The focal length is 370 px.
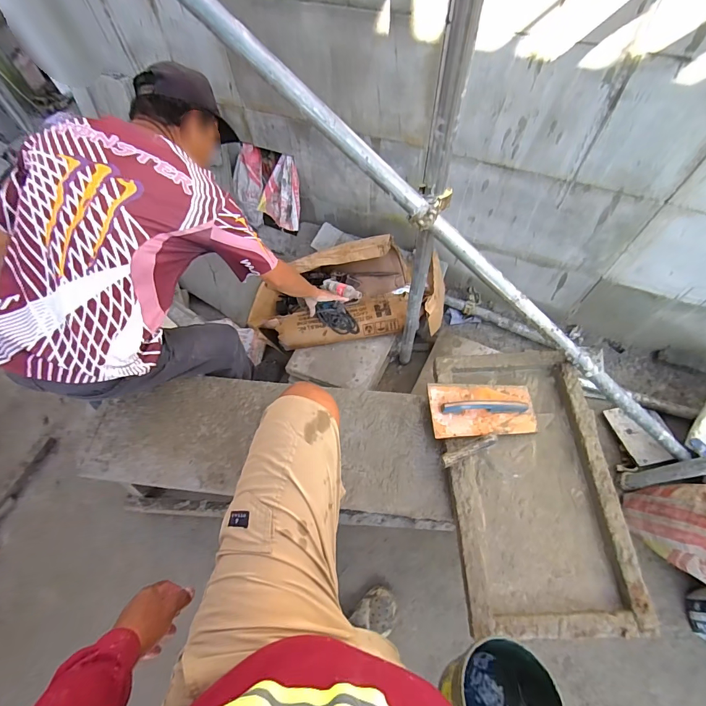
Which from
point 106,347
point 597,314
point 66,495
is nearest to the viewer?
point 106,347

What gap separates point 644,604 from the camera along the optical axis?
0.827 m

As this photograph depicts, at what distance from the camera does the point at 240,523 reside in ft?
1.617

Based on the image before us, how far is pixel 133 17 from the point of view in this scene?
1252 millimetres

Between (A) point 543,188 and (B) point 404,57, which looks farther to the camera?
(A) point 543,188

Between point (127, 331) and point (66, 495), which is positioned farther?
point (66, 495)

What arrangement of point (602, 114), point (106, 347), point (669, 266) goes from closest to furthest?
point (106, 347)
point (602, 114)
point (669, 266)

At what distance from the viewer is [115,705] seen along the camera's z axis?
0.407 metres

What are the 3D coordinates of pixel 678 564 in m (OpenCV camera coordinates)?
(1.039, 0.676, 1.187)

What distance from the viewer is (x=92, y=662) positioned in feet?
1.385

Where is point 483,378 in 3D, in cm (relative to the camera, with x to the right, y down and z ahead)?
(39.9, 7.6, 113.6)

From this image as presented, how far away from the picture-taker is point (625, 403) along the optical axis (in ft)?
3.805

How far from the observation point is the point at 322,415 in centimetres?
57.3

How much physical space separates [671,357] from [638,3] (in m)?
1.322

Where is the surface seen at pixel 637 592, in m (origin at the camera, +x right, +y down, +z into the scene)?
(0.644, 0.542, 0.841)

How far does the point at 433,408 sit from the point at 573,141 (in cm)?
88.1

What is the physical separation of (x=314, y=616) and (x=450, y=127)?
2.821ft

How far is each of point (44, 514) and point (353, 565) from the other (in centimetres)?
119.1

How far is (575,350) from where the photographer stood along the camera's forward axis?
1048 mm

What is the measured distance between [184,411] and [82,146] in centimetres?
73.1

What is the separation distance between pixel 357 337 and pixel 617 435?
109.4 centimetres

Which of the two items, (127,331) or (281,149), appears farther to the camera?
(281,149)

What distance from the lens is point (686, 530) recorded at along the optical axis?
3.732 ft
